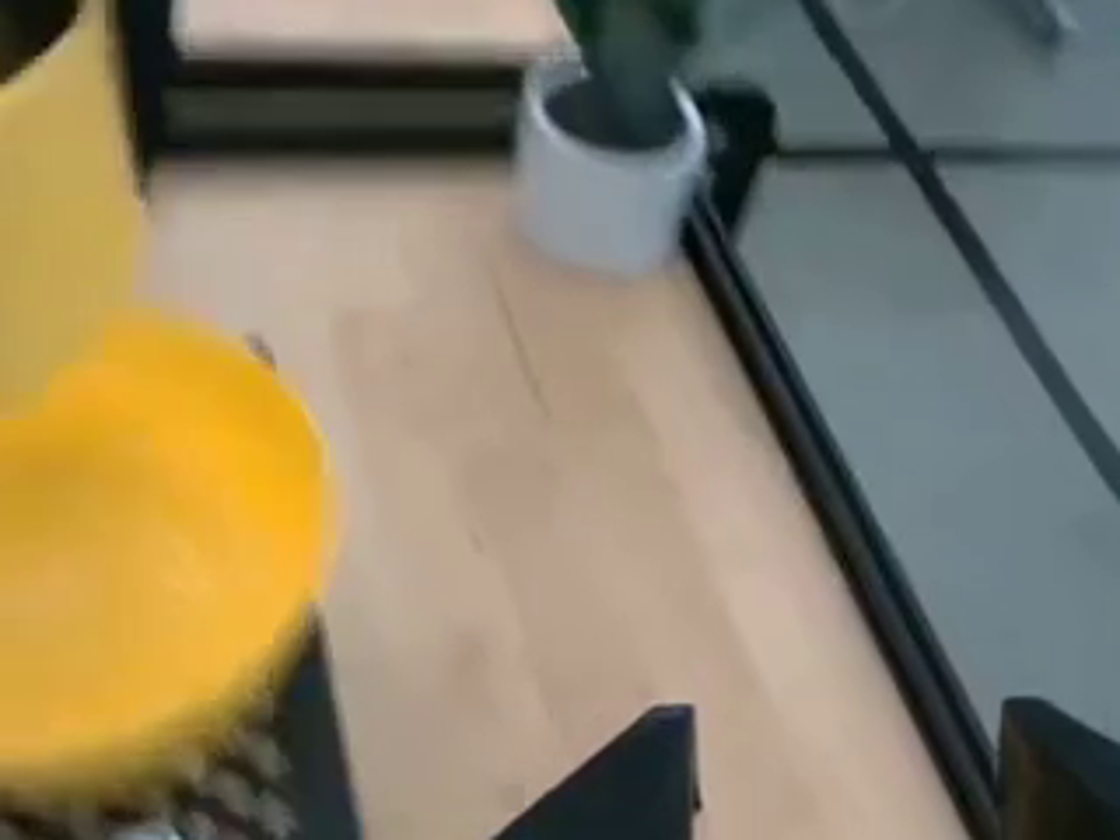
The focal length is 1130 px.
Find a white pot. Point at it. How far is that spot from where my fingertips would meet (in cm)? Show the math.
Where the fingertips would meet: at (837, 749), depth ~ 10.9 cm
White pot: at (600, 197), depth ~ 59.4 cm
Ahead = object depth - fingertip depth = 59.4 - 10.9 = 48.5 cm
Right of the fingertips ~ -7.8 cm
Down from the fingertips ~ -20.8 cm
Distance = sqrt(ahead**2 + right**2 + down**2) = sqrt(48.5**2 + (-7.8)**2 + (-20.8)**2) = 53.3 cm
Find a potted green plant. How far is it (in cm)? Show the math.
Location: (607, 113)
Edges: (526, 86), (687, 96)
Size in the image = sqrt((687 - 526)**2 + (96 - 86)**2) = 161 px
Actual size ~ 8.8 cm
Depth = focal length * actual size / size in the image = 1130 * 8.8 / 161 = 61.8 cm
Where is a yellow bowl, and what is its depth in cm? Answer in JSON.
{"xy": [85, 649], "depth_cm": 25.1}
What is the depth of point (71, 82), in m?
0.176
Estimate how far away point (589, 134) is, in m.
0.609
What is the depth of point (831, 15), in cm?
272.5
